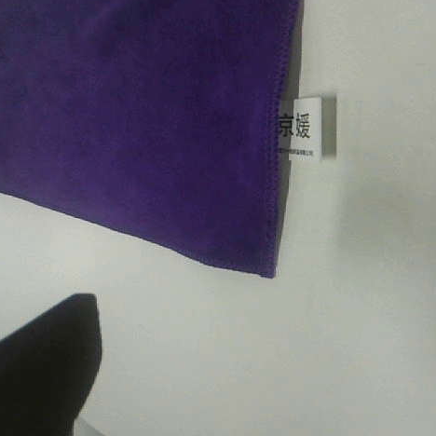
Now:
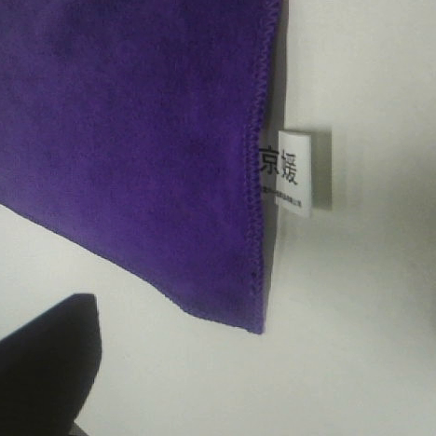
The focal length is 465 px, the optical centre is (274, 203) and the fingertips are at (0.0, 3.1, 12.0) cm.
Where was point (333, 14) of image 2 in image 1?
[339, 8]
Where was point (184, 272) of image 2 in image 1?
[204, 231]
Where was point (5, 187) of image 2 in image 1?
[27, 180]
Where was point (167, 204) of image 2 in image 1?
[192, 173]
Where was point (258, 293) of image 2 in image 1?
[272, 239]
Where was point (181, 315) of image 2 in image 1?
[197, 271]
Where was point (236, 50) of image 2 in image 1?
[261, 39]
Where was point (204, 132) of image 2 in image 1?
[230, 107]
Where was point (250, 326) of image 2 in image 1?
[263, 271]
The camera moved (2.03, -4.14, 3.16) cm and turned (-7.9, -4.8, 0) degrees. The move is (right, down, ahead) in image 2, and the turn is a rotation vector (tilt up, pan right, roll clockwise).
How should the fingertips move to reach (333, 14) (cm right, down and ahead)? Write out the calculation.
In image 1: (339, 8)
Lens distortion: small
Without the rotation = (339, 8) rotated by (7.9, 4.8, 0) degrees = (386, -77)
Parallax in y = -77 - 14 = -91 px
Pixels from centre = -77 - 203 = -280 px
Depth = (focal length · move down - pixels from centre · move ahead) / parallax = (465 · (-4.14) - (-280) · 3.16) / (-91) = (-1925.1 - (-884.8)) / (-91) = -1040.3 / (-91) = 11.4 cm
Right of the camera = (x - centre x) · depth / focal length = (333 - 274) · 11.4 / 465 = 1.4 cm
Down from the camera = (y - centre y) · depth / focal length = (14 - 203) · 11.4 / 465 = -4.6 cm
Offset = (right, down, depth) - fingertips = (1.4, -4.6, 11.4) - (0.0, 3.1, 12.0) = (1.4, -7.7, -0.6) cm
Between the fingers? no
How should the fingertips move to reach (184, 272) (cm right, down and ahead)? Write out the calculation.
In image 1: (204, 231)
Lens distortion: small
Without the rotation = (204, 231) rotated by (7.9, 4.8, 0) degrees = (243, 167)
Parallax in y = 167 - 272 = -105 px
Pixels from centre = 167 - 203 = -36 px
Depth = (focal length · move down - pixels from centre · move ahead) / parallax = (465 · (-4.14) - (-36) · 3.16) / (-105) = (-1925.1 - (-113.76)) / (-105) = -1811.34 / (-105) = 17.3 cm
Right of the camera = (x - centre x) · depth / focal length = (184 - 274) · 17.3 / 465 = -3.3 cm
Down from the camera = (y - centre y) · depth / focal length = (272 - 203) · 17.3 / 465 = 2.6 cm
Offset = (right, down, depth) - fingertips = (-3.3, 2.6, 17.3) - (0.0, 3.1, 12.0) = (-3.3, -0.5, 5.3) cm
Between the fingers? no
